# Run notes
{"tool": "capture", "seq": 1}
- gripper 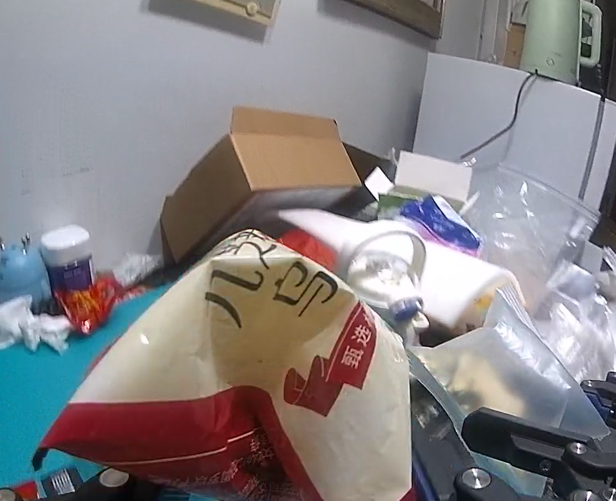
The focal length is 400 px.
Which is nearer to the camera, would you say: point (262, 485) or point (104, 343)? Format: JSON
{"value": "point (262, 485)"}
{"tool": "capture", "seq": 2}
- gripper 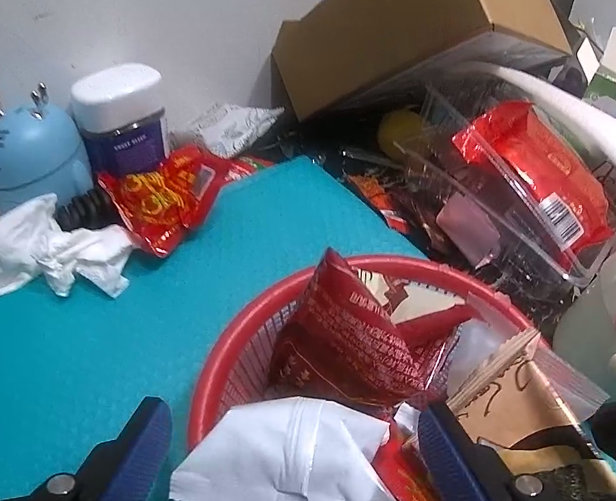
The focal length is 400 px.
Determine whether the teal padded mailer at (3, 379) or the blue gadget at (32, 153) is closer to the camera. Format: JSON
{"value": "teal padded mailer"}
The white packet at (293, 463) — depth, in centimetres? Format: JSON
{"value_cm": 11.3}
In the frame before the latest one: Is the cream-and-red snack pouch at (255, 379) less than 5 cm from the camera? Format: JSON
{"value": false}
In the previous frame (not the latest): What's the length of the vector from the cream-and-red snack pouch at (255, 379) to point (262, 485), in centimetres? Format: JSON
{"value_cm": 2.6}
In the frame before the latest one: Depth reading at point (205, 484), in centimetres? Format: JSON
{"value_cm": 6.7}
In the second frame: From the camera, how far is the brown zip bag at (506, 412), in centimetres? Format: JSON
{"value_cm": 11.6}
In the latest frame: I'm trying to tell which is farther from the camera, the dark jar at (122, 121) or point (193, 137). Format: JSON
{"value": "point (193, 137)"}
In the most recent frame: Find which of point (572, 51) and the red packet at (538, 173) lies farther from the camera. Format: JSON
{"value": "point (572, 51)"}
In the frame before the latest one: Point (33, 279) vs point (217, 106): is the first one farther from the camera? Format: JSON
{"value": false}
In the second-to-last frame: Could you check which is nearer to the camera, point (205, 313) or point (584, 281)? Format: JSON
{"value": "point (205, 313)"}
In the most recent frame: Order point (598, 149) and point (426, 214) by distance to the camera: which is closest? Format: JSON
{"value": "point (598, 149)"}
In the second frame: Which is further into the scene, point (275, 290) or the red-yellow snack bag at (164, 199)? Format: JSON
{"value": "red-yellow snack bag at (164, 199)"}
